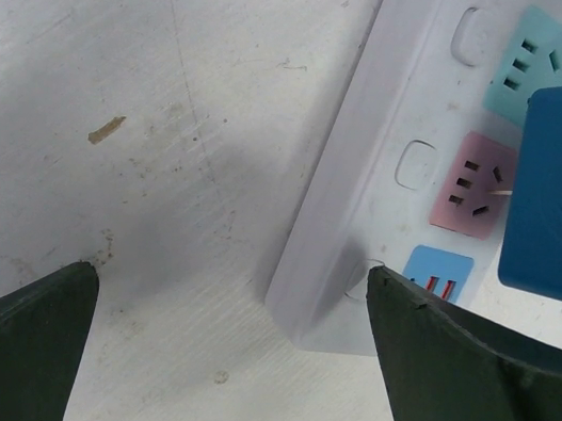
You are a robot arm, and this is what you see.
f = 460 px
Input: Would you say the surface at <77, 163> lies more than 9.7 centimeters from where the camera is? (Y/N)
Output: Y
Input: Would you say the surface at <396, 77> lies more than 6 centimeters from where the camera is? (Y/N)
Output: Y
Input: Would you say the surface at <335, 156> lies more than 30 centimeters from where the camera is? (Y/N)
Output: N
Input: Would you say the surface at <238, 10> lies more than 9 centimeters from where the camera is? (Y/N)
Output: Y
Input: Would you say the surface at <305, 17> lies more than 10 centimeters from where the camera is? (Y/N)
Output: Y
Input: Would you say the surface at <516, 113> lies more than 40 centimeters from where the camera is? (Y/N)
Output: N
